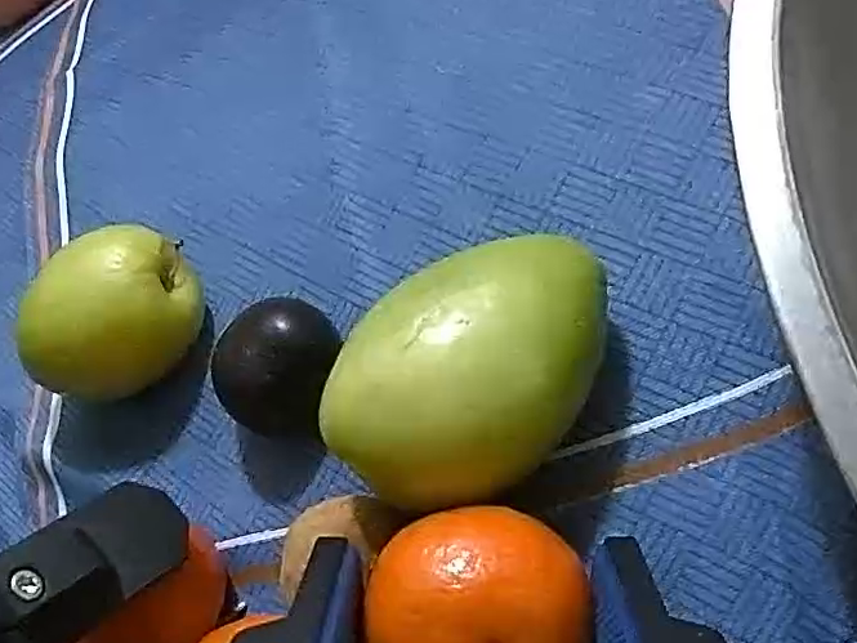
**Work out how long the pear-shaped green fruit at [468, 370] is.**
51 mm

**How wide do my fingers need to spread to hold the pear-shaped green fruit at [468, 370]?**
36 mm

